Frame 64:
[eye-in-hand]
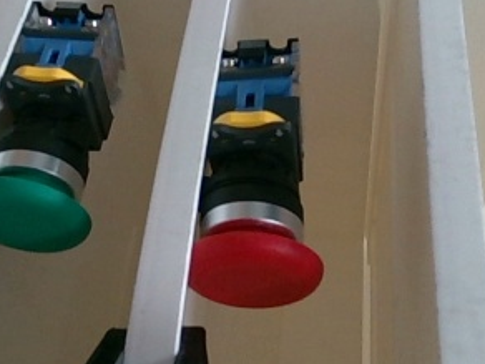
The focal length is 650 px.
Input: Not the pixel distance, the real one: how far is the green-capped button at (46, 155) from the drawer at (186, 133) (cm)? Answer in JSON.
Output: {"result_cm": 4.0}
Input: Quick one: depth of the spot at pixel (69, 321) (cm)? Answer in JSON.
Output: {"result_cm": 24.0}
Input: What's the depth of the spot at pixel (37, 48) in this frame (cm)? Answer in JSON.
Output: {"result_cm": 19.5}
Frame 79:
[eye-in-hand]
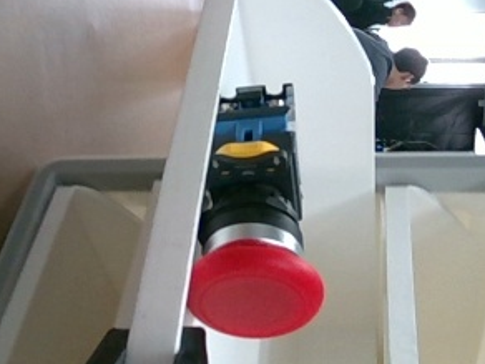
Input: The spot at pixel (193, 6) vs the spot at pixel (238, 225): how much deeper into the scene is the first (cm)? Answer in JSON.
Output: {"result_cm": 56.4}
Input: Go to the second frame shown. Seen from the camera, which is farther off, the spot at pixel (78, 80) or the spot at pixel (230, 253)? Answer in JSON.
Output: {"result": "spot at pixel (78, 80)"}
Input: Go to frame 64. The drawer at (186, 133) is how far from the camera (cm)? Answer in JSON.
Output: {"result_cm": 17.6}
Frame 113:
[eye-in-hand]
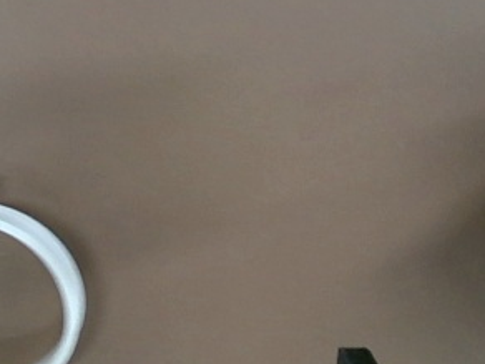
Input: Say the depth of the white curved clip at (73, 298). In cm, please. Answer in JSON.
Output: {"result_cm": 48.4}
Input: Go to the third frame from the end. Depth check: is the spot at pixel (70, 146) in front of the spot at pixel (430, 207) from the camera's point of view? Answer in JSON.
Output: {"result": false}
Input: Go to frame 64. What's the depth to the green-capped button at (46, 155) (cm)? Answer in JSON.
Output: {"result_cm": 17.7}
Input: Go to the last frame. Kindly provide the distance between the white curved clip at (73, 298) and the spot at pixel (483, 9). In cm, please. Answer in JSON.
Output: {"result_cm": 35.8}
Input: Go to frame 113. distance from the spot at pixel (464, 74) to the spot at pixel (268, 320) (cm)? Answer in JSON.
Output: {"result_cm": 23.3}
